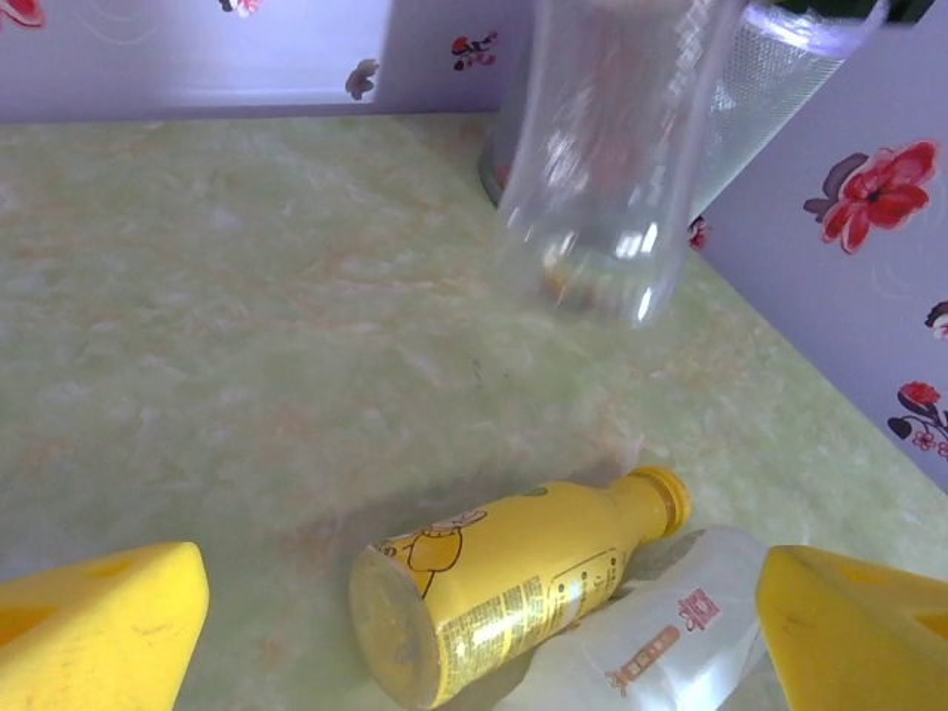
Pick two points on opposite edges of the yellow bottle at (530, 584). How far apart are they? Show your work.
Physical span ≈ 6.2 cm
Edge pixels: (491, 504), (555, 633)
Apparent span = √((555 − 491)² + (633 − 504)²) = 144 px
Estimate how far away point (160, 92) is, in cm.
45.2
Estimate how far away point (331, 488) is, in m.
0.31
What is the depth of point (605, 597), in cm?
28.2
